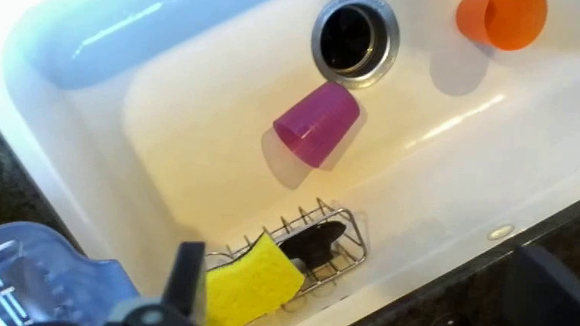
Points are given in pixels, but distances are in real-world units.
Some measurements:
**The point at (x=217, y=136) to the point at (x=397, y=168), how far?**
Between the point at (x=217, y=136) and the point at (x=397, y=168), the distance is 23.0 centimetres.

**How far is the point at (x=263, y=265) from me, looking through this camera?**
The distance between the lens and the point at (x=263, y=265) is 54.2 centimetres.

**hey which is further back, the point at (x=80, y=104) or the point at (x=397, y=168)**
For the point at (x=80, y=104) versus the point at (x=397, y=168), the deeper object is the point at (x=397, y=168).

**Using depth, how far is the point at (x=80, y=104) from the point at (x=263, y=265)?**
The direct distance between the point at (x=80, y=104) and the point at (x=263, y=265) works out to 25.6 centimetres.

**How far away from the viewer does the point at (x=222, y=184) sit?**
Measured from the camera, the point at (x=222, y=184) is 67.3 centimetres away.

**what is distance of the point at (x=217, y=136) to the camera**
Measured from the camera, the point at (x=217, y=136) is 65.8 centimetres away.

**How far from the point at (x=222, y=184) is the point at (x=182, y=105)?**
distance from the point at (x=182, y=105) to the point at (x=222, y=184) is roughly 10.7 centimetres

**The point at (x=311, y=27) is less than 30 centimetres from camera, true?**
nope

